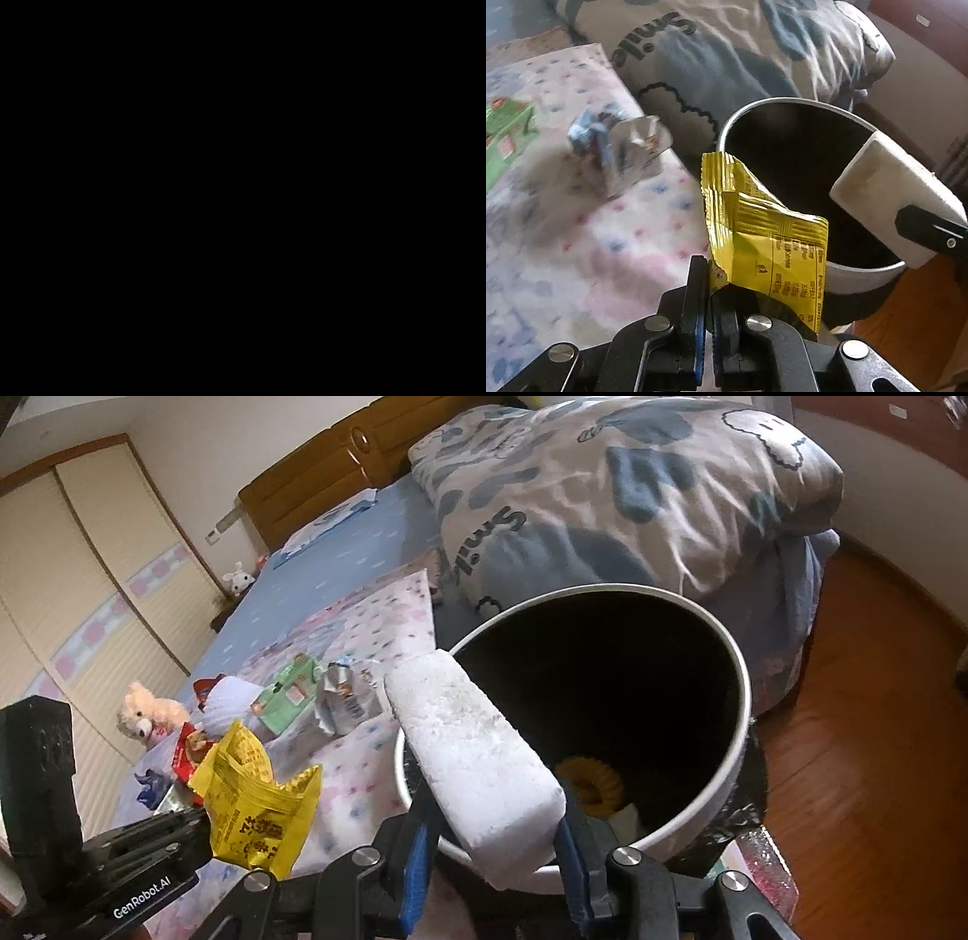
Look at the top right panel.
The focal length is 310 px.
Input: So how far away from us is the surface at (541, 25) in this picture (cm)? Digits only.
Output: 56.3
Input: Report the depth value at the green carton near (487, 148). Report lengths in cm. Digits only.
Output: 17.1
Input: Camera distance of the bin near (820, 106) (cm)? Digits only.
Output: 31.2
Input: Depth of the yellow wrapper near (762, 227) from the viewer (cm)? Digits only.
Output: 10.4
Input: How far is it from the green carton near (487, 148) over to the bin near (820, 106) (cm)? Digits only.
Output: 31.2
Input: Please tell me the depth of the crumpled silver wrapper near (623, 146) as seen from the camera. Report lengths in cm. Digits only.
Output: 18.7
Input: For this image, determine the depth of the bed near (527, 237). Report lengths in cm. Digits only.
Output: 16.9
